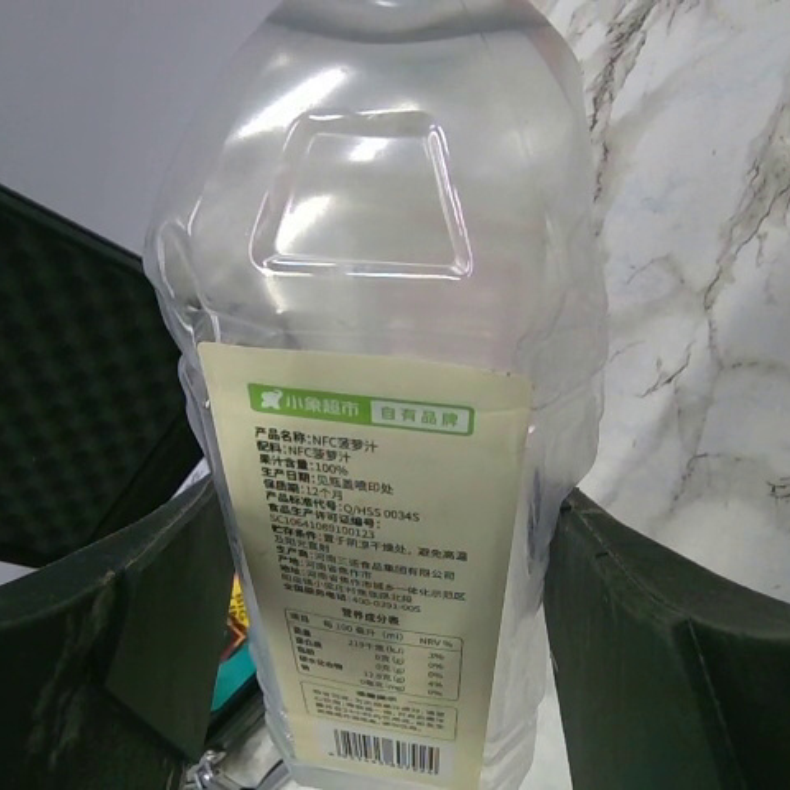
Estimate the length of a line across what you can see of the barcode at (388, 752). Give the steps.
True size: about 2.6 cm
Opposite edges: (334, 743), (439, 762)
Size in the image = sqrt((439 - 334)^2 + (762 - 743)^2) = 107 px
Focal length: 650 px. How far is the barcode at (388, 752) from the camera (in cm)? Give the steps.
Depth = focal length * true size / size in the image = 650 * 2.6 / 107 = 15.8 cm
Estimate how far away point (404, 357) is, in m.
0.09
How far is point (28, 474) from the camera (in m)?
0.50
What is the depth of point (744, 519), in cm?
26.4
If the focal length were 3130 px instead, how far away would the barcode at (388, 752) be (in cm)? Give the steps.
Depth = focal length * true size / size in the image = 3130 * 2.6 / 107 = 76.1 cm
